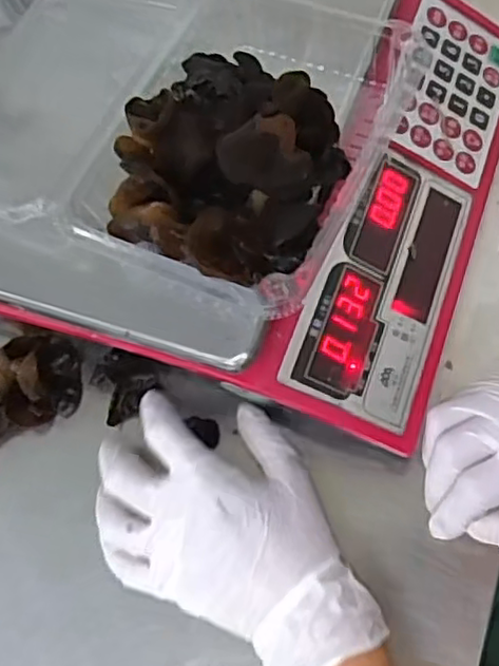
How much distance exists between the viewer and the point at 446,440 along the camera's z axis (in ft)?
1.146

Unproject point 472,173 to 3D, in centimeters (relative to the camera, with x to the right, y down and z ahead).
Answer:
(14.2, -10.2, 41.3)

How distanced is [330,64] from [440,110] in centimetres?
8.6

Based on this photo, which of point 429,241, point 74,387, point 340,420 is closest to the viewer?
point 340,420

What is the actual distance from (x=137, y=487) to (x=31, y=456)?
10.4 centimetres

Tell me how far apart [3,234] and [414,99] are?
25.1 cm

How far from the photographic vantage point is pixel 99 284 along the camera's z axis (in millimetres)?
359

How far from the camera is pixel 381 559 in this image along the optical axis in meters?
0.377

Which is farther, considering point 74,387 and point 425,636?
point 74,387

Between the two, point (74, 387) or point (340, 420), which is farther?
point (74, 387)

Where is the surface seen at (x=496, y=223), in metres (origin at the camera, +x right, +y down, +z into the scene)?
(0.172, -0.076, 0.450)

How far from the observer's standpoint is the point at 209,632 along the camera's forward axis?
383 millimetres

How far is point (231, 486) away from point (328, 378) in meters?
0.074

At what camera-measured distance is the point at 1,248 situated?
1.226 ft

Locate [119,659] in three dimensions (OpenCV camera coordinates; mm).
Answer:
(-65, 173, 390)

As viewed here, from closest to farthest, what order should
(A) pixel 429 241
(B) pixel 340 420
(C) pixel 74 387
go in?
1. (B) pixel 340 420
2. (A) pixel 429 241
3. (C) pixel 74 387

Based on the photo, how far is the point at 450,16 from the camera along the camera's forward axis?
435 mm

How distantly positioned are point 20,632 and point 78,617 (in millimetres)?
33

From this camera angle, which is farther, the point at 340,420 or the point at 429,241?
the point at 429,241

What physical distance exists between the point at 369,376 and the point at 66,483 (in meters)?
0.196

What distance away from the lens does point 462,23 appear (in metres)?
0.436

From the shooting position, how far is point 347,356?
0.368 meters

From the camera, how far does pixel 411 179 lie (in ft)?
1.324
